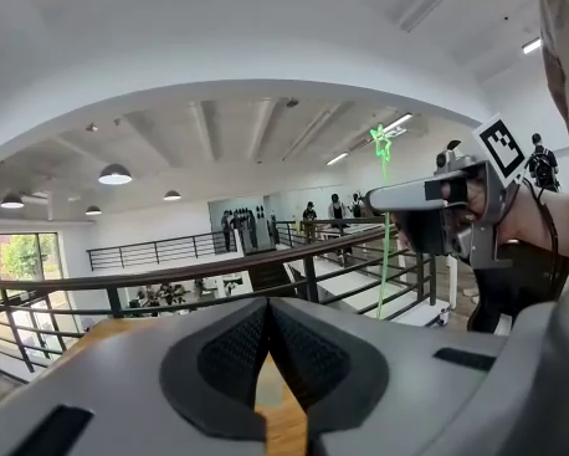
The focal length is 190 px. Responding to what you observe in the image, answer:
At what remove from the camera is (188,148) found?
4638 millimetres

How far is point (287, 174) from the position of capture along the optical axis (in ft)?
22.361

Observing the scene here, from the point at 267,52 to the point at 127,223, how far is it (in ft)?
22.694

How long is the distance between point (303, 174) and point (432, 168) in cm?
433.1

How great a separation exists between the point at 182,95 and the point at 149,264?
654.2 centimetres

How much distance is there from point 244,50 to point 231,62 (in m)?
0.157

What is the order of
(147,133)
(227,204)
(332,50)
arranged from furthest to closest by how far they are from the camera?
(227,204)
(147,133)
(332,50)

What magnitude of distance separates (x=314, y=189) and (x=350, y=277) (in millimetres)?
4781

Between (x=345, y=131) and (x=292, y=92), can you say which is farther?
(x=345, y=131)

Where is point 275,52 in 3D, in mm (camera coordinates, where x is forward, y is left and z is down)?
(999, 45, -1244)

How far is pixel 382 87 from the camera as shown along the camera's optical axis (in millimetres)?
1268

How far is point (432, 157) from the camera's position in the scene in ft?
13.146

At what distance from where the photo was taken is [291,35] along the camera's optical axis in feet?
3.349

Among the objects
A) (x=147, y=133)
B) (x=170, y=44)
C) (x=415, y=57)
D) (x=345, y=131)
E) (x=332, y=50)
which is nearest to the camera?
(x=170, y=44)

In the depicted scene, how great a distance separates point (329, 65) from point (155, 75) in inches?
49.79

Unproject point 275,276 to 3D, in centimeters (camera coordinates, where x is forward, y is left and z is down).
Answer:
(613.9, 29.7, 160.8)

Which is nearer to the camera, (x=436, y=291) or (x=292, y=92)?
(x=292, y=92)

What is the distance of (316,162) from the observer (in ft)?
23.140

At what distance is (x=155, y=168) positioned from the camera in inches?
194.81

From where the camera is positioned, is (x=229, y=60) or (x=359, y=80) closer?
(x=229, y=60)

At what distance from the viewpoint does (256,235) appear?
7.011m

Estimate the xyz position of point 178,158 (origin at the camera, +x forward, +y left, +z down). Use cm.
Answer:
(501.9, 330.4, -212.5)

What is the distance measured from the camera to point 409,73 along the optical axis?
1381mm
